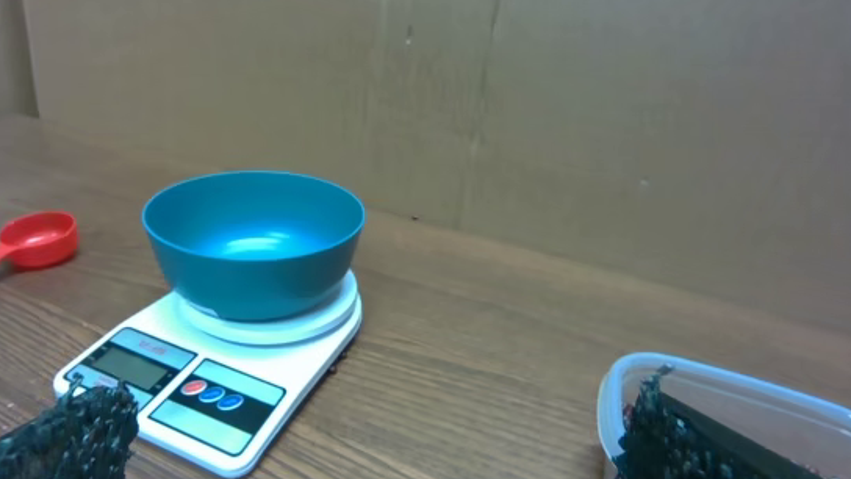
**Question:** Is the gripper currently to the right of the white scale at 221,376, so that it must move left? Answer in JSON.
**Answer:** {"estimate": true}

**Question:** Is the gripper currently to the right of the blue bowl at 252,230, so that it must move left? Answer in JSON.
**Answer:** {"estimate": true}

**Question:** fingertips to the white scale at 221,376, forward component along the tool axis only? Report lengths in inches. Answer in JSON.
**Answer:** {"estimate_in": 7.7}

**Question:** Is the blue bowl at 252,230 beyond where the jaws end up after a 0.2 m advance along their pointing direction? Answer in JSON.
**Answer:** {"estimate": true}

